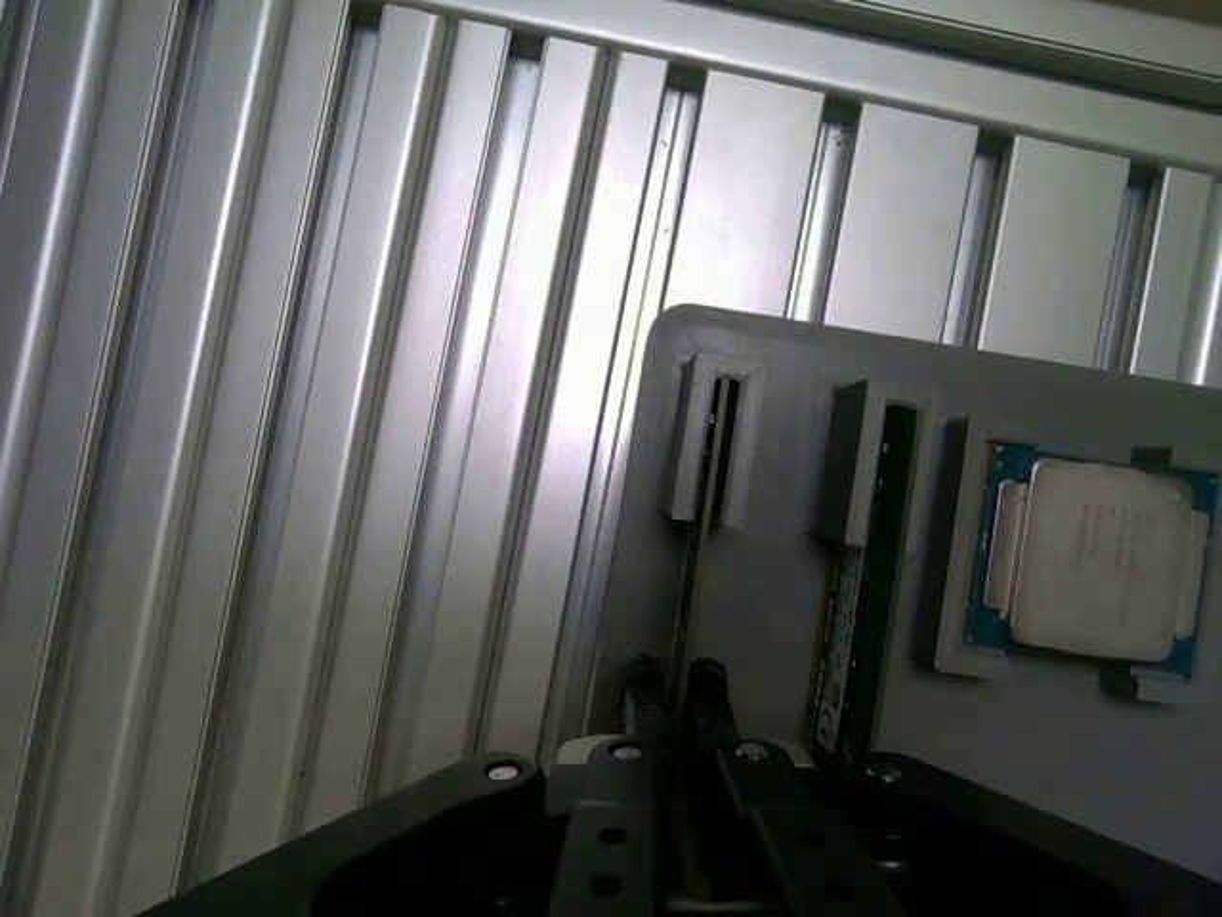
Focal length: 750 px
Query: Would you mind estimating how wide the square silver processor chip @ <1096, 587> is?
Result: I'd put it at 3.9 centimetres.
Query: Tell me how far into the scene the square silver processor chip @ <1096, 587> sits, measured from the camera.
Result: Looks like 16.6 centimetres.
